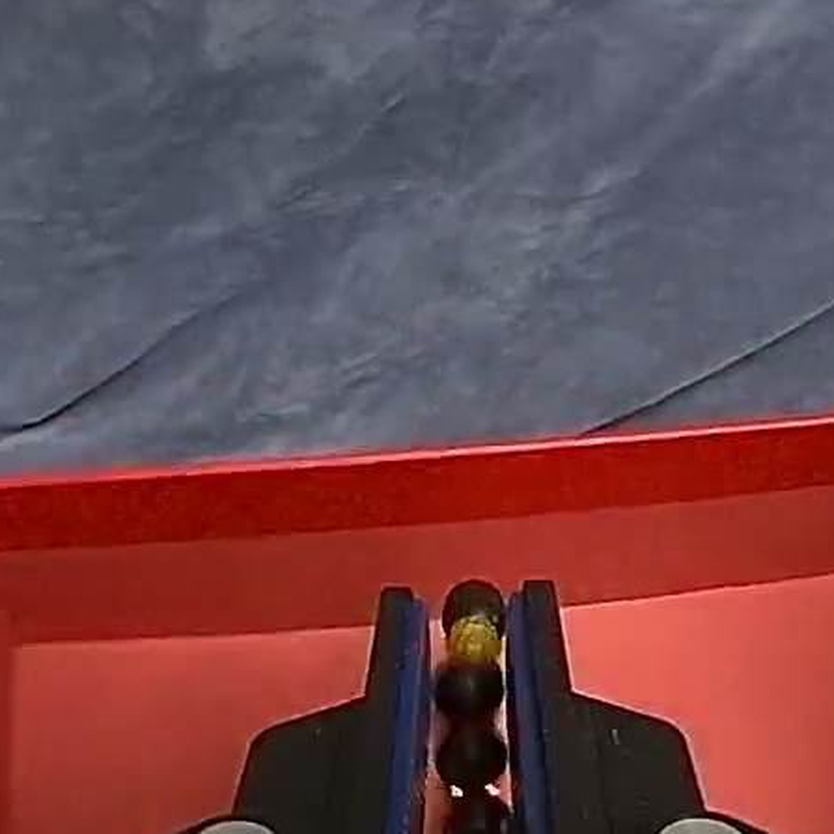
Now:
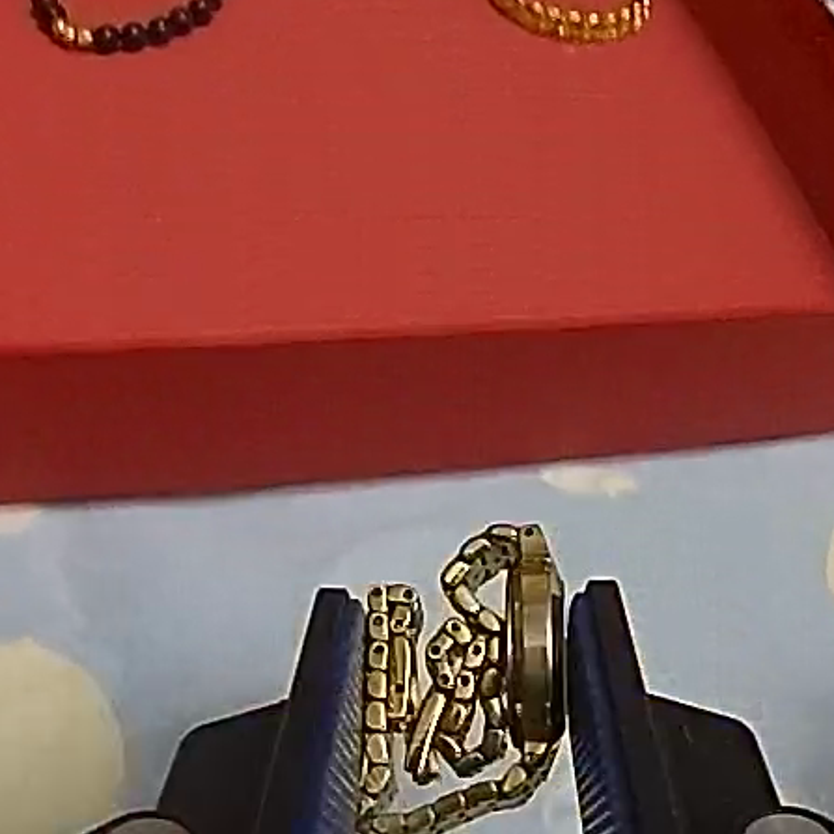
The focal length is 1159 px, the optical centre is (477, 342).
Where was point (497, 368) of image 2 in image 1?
out of view
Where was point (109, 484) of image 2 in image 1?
out of view
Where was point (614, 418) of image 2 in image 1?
out of view
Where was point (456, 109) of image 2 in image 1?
out of view
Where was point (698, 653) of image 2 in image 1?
out of view
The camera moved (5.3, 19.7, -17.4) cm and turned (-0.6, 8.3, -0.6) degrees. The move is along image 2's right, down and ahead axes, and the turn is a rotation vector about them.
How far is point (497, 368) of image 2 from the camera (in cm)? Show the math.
Match in image 1: out of view, so can't triangulate
Estimated depth ≈ 21.5 cm
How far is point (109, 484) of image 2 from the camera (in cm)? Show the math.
Match in image 1: out of view, so can't triangulate
Estimated depth ≈ 21.5 cm
